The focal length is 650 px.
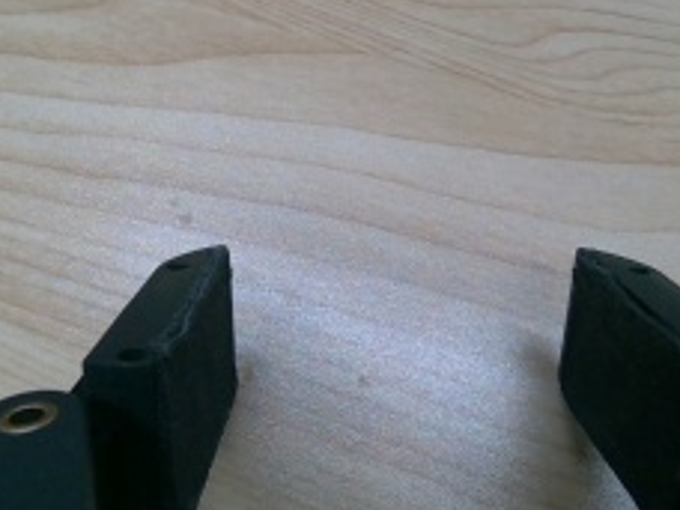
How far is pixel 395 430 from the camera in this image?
0.336ft

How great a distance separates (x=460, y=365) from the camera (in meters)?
0.108

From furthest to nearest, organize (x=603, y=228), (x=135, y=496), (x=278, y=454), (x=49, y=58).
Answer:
1. (x=49, y=58)
2. (x=603, y=228)
3. (x=278, y=454)
4. (x=135, y=496)

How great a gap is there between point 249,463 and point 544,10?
0.400 feet

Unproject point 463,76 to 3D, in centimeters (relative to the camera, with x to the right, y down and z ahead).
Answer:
(2.7, -3.9, 14.3)

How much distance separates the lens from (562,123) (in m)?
0.135

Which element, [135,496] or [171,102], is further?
[171,102]

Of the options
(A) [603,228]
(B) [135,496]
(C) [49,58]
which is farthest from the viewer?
(C) [49,58]

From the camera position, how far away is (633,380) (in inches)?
2.92

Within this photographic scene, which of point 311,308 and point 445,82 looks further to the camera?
point 445,82

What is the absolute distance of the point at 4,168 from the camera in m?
0.130

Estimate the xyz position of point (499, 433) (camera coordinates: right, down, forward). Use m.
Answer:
(0.025, 0.028, 0.102)

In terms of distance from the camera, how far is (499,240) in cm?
12.1

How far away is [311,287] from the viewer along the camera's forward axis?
0.116m

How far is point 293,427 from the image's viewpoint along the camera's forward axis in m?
0.103

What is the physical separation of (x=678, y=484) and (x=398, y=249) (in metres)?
0.064

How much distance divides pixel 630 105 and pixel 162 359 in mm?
116

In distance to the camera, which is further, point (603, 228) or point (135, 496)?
point (603, 228)

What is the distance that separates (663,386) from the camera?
69mm

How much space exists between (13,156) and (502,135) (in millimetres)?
99

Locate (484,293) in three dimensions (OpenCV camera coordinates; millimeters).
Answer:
(26, 7, 115)

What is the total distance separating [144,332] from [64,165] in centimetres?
7.3

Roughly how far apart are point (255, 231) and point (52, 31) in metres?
0.074
